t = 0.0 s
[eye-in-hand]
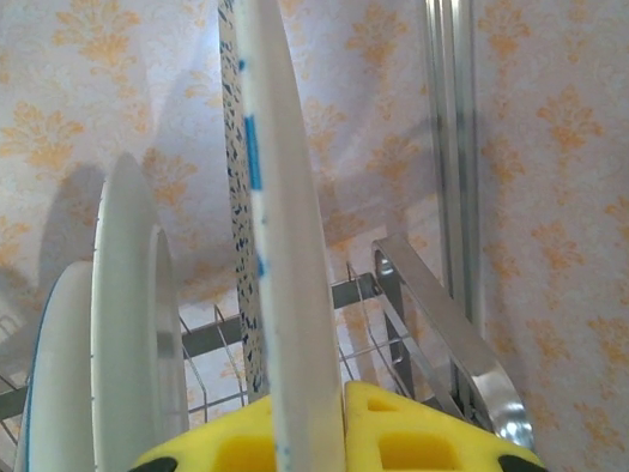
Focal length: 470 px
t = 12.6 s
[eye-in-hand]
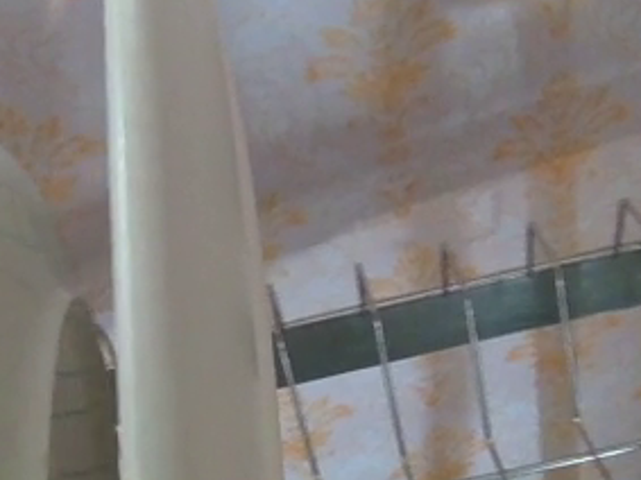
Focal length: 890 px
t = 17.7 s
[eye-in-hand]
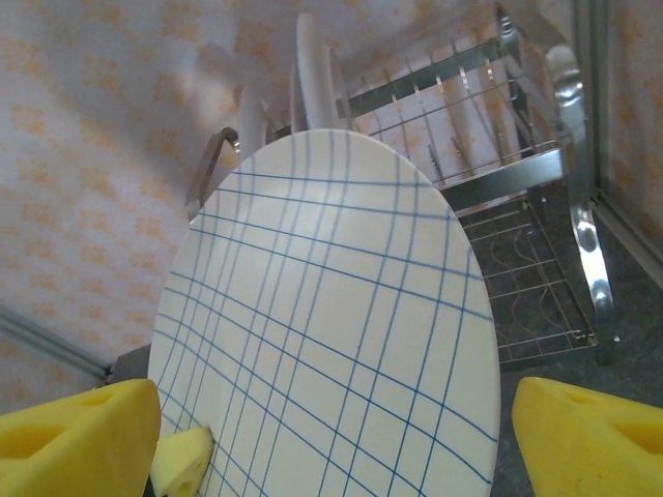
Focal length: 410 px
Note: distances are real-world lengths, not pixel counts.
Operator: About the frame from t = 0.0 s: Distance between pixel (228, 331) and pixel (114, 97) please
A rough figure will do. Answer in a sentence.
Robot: Measured point to point, pixel (228, 331) and pixel (114, 97) are 21 centimeters apart.
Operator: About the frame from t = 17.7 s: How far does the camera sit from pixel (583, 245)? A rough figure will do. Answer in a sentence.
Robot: Along the camera's viewing axis, pixel (583, 245) is 42 centimeters out.
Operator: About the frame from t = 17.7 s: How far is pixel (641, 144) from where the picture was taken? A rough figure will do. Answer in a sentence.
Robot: The camera is separated from pixel (641, 144) by 58 centimeters.
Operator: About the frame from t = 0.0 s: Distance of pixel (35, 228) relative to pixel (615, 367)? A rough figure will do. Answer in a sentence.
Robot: The estimated distance from pixel (35, 228) to pixel (615, 367) is 51 centimeters.
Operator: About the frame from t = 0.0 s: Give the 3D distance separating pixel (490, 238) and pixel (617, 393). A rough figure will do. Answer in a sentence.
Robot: The real-world distance between pixel (490, 238) and pixel (617, 393) is approximately 19 centimeters.
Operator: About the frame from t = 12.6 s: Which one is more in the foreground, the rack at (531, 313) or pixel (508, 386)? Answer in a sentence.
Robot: Between the rack at (531, 313) and pixel (508, 386), the one more in the foreground is the rack at (531, 313).
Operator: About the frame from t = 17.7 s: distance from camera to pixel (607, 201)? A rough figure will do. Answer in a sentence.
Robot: The range from the camera to pixel (607, 201) is 72 centimeters.
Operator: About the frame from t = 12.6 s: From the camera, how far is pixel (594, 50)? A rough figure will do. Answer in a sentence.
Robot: Pixel (594, 50) sits 37 centimeters from the camera.
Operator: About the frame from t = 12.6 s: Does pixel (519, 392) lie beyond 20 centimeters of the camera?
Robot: Yes.
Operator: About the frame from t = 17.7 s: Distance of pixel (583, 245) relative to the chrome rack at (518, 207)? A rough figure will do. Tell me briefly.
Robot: Straight-line distance, the chrome rack at (518, 207) to pixel (583, 245): 29 centimeters.
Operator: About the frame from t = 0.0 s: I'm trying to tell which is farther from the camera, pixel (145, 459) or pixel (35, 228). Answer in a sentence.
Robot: When pixel (145, 459) and pixel (35, 228) are compared by camera distance, the farther is pixel (35, 228).
